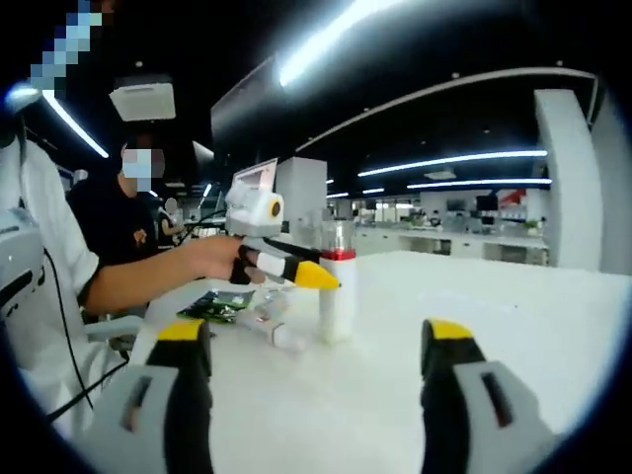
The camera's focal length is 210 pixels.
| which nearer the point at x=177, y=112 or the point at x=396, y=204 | the point at x=177, y=112 |
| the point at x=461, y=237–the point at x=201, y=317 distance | 2.6 m |
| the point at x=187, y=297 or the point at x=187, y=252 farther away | the point at x=187, y=297 |
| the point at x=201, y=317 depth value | 0.3 m |
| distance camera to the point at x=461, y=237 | 2.0 m |
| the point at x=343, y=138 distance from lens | 4.2 m |
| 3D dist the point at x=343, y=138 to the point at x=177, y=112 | 3.4 m |
